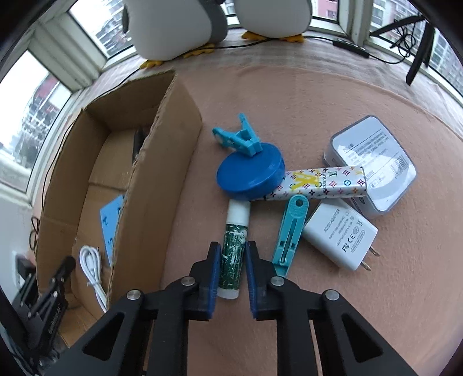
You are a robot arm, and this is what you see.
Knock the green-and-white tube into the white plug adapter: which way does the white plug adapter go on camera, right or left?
right

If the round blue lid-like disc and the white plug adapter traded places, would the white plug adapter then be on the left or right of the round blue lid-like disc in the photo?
left

